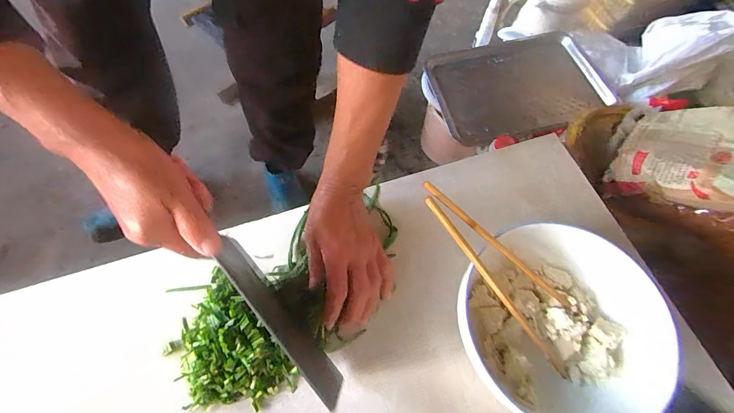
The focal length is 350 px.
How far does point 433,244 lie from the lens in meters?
0.410

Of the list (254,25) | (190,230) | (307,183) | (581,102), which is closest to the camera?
(190,230)

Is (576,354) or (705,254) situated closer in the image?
(576,354)

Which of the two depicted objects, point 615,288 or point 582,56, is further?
point 582,56

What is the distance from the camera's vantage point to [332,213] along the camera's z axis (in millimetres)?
356

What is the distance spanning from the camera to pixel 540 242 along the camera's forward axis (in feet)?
1.232

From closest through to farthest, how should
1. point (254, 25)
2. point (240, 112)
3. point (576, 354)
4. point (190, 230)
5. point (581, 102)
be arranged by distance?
point (190, 230) → point (576, 354) → point (254, 25) → point (581, 102) → point (240, 112)

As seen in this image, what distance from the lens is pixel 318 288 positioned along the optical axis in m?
0.357

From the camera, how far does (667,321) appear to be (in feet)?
1.027

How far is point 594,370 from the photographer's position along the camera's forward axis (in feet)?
1.104

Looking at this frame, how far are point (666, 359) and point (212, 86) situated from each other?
1093mm

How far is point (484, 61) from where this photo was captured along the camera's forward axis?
32.68 inches

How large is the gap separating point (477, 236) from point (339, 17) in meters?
0.234

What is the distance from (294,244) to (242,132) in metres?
0.719

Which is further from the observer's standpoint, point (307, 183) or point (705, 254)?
point (307, 183)

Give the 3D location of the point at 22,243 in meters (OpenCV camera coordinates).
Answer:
(-0.791, 0.085, 0.804)

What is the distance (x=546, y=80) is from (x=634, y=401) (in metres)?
0.674

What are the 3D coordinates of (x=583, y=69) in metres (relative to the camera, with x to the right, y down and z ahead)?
(0.475, -0.301, 0.766)

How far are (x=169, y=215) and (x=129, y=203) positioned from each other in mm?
28

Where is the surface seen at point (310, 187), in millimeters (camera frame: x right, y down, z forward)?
(-140, -48, 870)

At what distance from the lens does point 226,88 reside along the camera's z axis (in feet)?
3.243

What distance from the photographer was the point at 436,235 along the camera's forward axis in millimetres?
414

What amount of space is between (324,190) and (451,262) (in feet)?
0.542
